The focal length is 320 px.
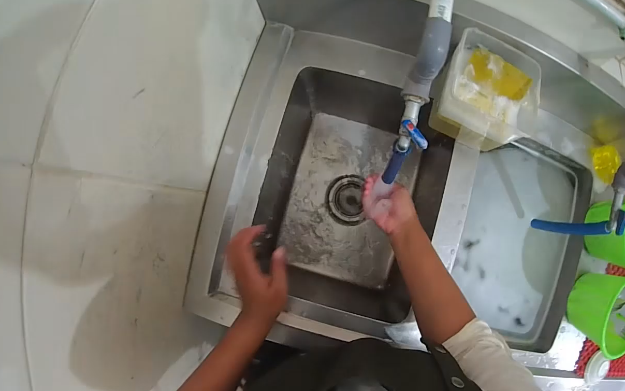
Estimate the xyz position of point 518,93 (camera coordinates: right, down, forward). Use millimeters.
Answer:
(317, -167, 401)

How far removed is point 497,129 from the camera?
1.395 feet

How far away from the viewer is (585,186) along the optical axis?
1.726 ft

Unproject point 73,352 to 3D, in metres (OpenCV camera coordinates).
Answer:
(-0.262, 0.163, 0.240)

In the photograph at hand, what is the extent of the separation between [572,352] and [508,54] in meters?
0.640

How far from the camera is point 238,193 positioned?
53.6 cm

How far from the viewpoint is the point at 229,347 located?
382 millimetres

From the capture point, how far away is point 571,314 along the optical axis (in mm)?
459

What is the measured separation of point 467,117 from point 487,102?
4.3 centimetres

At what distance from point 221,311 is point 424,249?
0.373 m

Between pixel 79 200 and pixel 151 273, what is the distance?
0.197 metres

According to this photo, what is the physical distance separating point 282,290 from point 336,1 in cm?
45.0

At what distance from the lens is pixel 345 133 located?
80.8 cm

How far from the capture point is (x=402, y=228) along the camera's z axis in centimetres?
49.4

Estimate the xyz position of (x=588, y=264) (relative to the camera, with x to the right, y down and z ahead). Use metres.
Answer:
(0.598, 0.131, 0.479)

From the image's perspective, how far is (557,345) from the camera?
474mm

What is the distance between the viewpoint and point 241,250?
416mm
